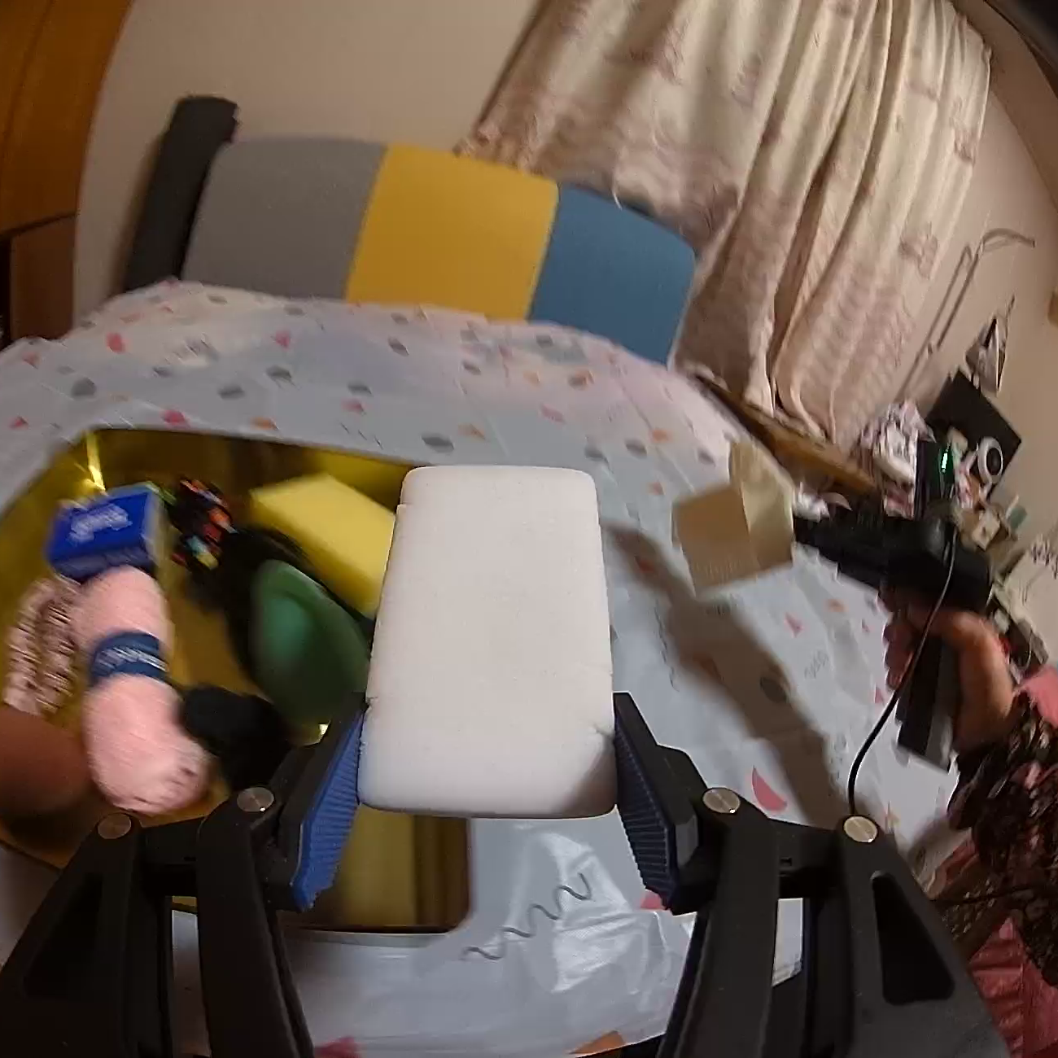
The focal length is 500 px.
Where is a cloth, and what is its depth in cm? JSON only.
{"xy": [734, 530], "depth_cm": 35.4}
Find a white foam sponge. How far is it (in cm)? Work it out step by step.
Pixel: (494, 636)
Edges: (374, 638), (610, 645)
Span in pixels = √((610 − 374)² + (645 − 638)²) = 236 px
Real span ≈ 5.7 cm
Depth = focal length × real span / span in pixels = 500 × 5.7 / 236 = 12.1 cm
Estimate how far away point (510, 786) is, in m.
0.10
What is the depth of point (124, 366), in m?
0.42
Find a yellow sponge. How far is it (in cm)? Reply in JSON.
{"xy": [327, 522], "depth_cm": 27.3}
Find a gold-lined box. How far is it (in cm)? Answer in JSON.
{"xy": [115, 456], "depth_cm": 28.6}
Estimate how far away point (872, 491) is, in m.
1.12
